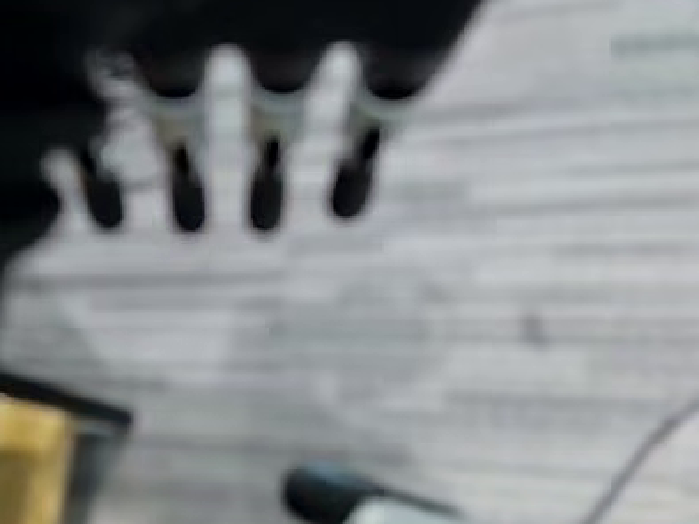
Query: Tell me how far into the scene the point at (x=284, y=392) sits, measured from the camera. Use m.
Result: 0.673
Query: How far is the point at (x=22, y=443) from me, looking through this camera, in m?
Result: 0.569
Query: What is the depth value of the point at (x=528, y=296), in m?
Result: 0.688
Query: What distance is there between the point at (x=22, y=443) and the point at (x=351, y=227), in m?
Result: 0.482
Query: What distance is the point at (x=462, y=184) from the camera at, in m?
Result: 0.748
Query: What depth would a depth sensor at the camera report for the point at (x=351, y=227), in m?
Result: 0.745
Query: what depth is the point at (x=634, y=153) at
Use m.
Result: 0.739
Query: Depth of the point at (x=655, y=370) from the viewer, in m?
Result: 0.645
